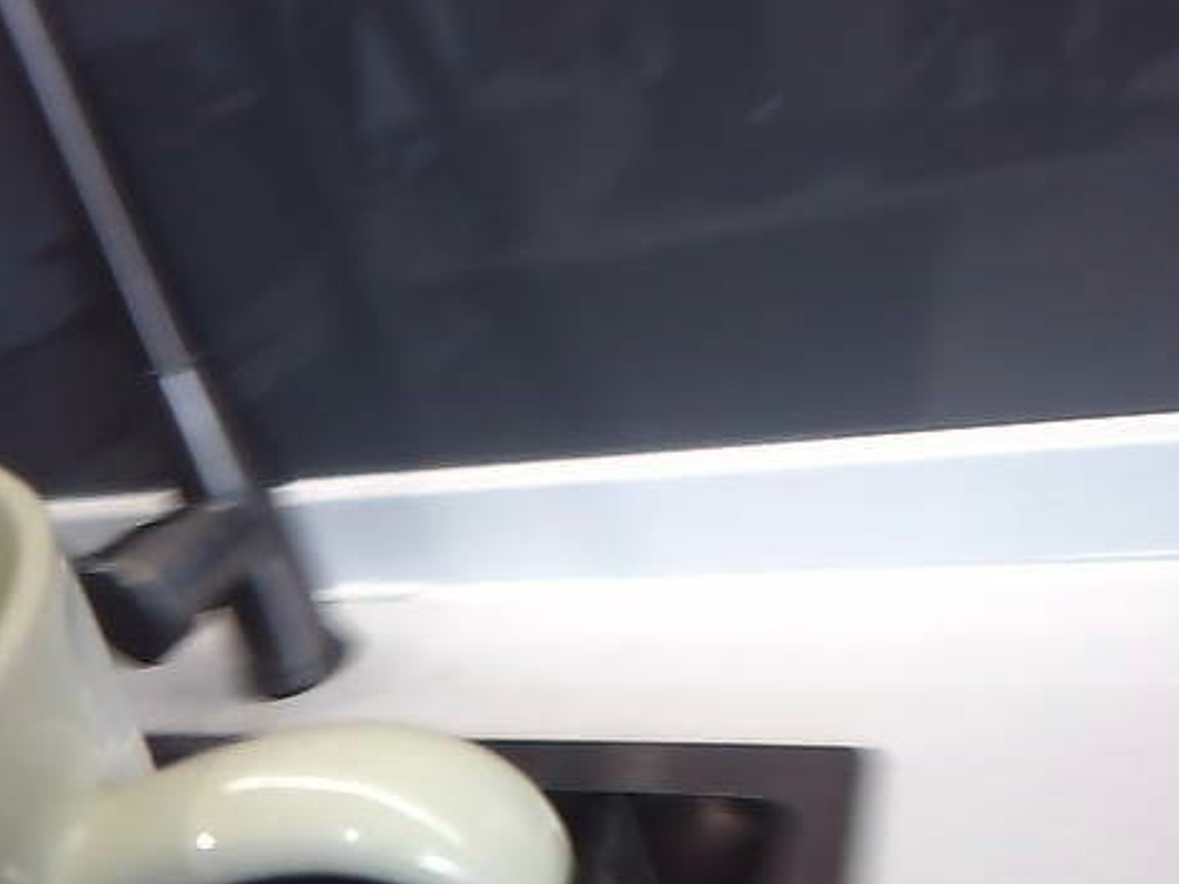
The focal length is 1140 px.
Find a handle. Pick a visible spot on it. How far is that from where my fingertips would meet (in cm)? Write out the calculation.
Where the fingertips would meet: pixel (548, 855), depth ≈ 9.6 cm
Handle: pixel (425, 814), depth ≈ 8.4 cm
Forward = object depth − fingertip depth = 8.4 − 9.6 = -1.2 cm
Right of the fingertips ≈ -0.8 cm
Down from the fingertips ≈ -0.7 cm
Distance = √(forward² + right² + down²) = √((-1.2)² + (-0.8)² + (-0.7)²) = 1.6 cm
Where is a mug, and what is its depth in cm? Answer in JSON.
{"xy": [26, 872], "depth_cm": 8.1}
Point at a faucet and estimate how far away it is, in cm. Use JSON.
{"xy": [223, 551], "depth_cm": 43.4}
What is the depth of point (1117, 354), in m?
0.414
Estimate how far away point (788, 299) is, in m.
0.441
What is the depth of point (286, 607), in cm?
46.5
